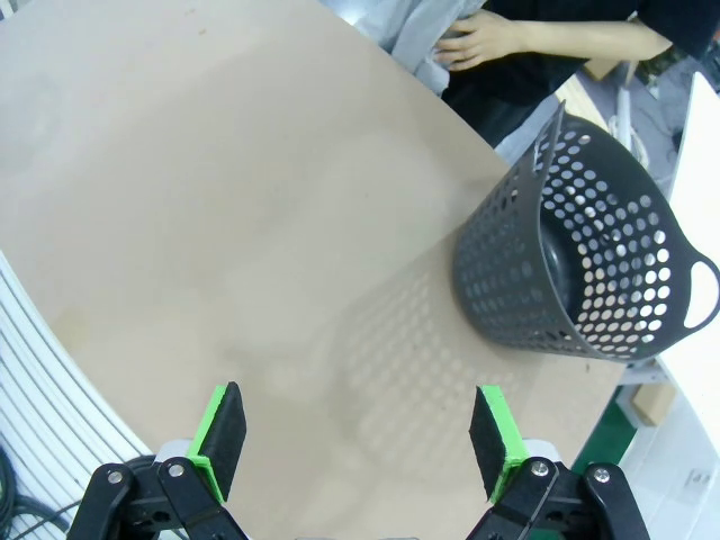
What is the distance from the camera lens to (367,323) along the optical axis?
455 millimetres

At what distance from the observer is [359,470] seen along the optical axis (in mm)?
419

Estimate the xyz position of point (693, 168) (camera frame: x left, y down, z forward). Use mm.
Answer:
(-838, -284, 750)

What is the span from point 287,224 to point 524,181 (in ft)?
0.859

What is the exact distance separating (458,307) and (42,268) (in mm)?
507

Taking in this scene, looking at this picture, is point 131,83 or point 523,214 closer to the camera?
point 523,214

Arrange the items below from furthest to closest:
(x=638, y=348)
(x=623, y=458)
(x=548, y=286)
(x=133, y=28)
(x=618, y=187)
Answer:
(x=623, y=458) > (x=133, y=28) > (x=618, y=187) > (x=638, y=348) > (x=548, y=286)

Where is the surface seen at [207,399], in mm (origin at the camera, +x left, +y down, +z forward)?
(161, 125, 396)

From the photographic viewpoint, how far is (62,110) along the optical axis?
1.348 ft

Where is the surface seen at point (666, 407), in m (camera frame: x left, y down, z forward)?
(-1.231, 0.511, 1.251)

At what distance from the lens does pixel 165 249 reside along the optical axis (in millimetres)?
416

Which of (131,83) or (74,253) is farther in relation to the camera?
(131,83)

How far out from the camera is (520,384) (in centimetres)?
48.8

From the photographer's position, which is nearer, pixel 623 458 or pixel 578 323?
pixel 578 323

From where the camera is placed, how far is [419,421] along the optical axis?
1.465ft

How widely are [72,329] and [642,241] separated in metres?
0.682

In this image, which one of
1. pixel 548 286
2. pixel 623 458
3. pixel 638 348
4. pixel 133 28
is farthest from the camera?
pixel 623 458

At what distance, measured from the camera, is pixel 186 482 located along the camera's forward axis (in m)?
0.082

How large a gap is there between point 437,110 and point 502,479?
545 millimetres

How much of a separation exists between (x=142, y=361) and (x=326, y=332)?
20.6 centimetres

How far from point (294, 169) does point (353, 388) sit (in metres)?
0.265

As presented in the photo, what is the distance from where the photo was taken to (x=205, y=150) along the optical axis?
451 mm

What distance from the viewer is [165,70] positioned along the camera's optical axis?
1.505ft
